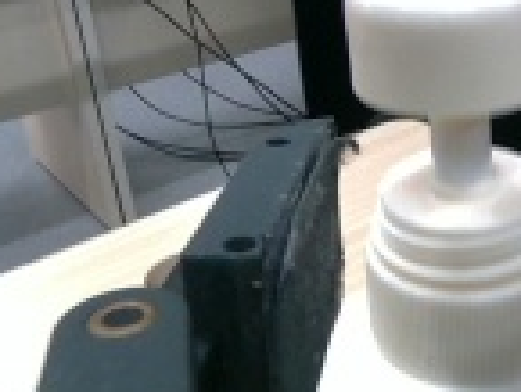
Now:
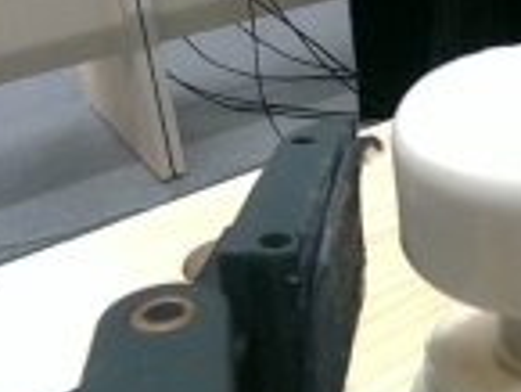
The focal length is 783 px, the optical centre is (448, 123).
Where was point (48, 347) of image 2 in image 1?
[11, 361]
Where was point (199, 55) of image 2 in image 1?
[147, 106]
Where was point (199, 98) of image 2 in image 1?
[149, 149]
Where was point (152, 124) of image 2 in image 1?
[101, 175]
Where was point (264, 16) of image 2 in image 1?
[213, 62]
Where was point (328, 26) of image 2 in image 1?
[278, 71]
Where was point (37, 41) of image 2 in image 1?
out of view
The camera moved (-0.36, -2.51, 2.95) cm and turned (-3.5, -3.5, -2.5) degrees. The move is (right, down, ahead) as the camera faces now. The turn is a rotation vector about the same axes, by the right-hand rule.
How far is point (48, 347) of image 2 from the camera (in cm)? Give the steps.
Match in image 1: (11, 361)
Lens distortion: small
Without the rotation = (11, 361) rotated by (3.5, 3.5, 2.5) degrees = (69, 286)
Shift in y = 286 - 347 = -61 px
Pixels from centre = 286 - 123 = 163 px
Depth = (focal length * move down - pixels from centre * move ahead) / shift = (783 * (-2.51) - 163 * 2.95) / (-61) = (-1965.33 - 480.85) / (-61) = -2446.18 / (-61) = 40.1 cm
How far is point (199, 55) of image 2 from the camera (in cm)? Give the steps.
Match in image 1: (147, 106)
Lens distortion: small
Without the rotation = (147, 106) rotated by (3.5, 3.5, 2.5) degrees = (202, 47)
Shift in y = 47 - 55 = -8 px, too small to triangulate
Estimated depth ~ 205.1 cm
